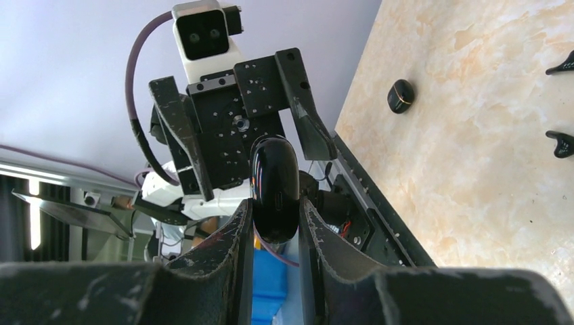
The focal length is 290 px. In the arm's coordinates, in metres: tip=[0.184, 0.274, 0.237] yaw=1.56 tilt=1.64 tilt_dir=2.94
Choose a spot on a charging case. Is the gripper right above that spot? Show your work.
Charging case: pixel (274, 183)
Going straight down, the gripper lands: right of the picture
Error right in the picture ≈ 0.020 m, after correcting for the viewing angle (in raw pixels, the point is left of the landing spot)
Error up in the picture ≈ -0.008 m
Picture right, in the arm's axes = (cos(yaw), sin(yaw)) = (cos(1.56), sin(1.56)) = (0.011, 1.000)
Picture up, in the arm's axes = (-sin(yaw), cos(yaw)) = (-1.000, 0.011)
Move = error right × picture right + error up × picture up = 0.020 × (0.011, 1.000) + (-0.008) × (-1.000, 0.011) = (0.008, 0.020) m
Goal = tip + move = (0.184, 0.274) + (0.008, 0.020) = (0.192, 0.294) m
Length of the move = √(0.008² + 0.020²) = 0.022 m
Lined up (within 0.02 m)? 0.022 ≥ 0.02, so no
